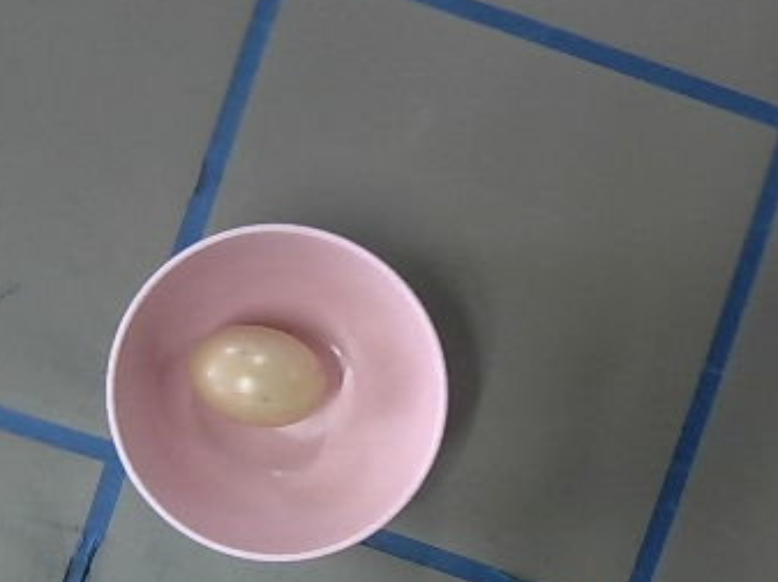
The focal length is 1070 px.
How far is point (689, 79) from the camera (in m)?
0.483
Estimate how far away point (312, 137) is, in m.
0.480
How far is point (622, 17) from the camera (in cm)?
48.1
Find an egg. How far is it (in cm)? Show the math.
Position in the image: (259, 375)
Edges: (190, 375), (326, 375)
Size in the image = 326 - 190 = 136 px
True size ~ 5.9 cm
Depth = focal length * true size / size in the image = 1070 * 5.9 / 136 = 46.4 cm
